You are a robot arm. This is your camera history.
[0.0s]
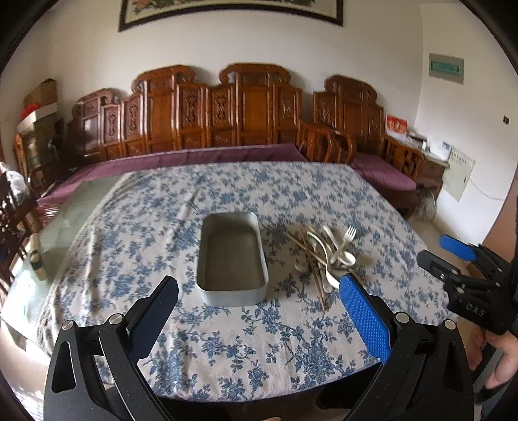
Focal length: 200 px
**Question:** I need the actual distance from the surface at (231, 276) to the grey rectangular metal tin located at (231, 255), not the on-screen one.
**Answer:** ~5.6 cm

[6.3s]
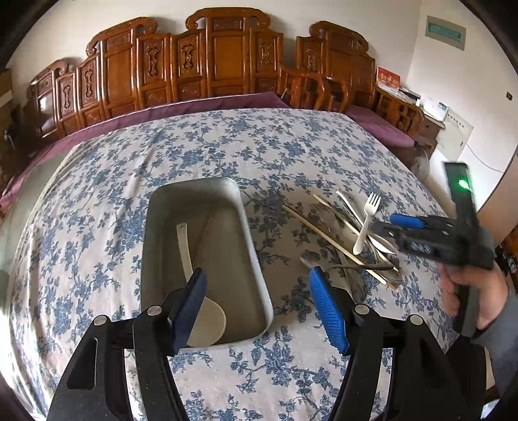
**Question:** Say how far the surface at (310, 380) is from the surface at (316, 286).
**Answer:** ~14.7 cm

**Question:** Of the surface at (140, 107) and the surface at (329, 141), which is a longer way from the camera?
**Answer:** The surface at (140, 107)

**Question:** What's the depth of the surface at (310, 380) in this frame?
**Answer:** ~15.9 cm

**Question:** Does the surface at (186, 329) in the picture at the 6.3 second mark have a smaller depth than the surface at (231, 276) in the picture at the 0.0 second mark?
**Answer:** Yep

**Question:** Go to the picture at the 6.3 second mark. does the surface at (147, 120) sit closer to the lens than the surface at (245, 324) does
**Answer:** Nope

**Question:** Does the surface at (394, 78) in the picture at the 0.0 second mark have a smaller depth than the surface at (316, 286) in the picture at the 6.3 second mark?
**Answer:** Nope

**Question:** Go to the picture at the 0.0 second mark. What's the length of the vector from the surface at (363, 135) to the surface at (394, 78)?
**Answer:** ~77.0 cm

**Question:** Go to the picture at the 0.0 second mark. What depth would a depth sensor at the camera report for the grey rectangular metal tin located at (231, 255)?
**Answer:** ~42.5 cm

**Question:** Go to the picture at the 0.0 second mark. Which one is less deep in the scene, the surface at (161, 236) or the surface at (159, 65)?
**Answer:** The surface at (161, 236)

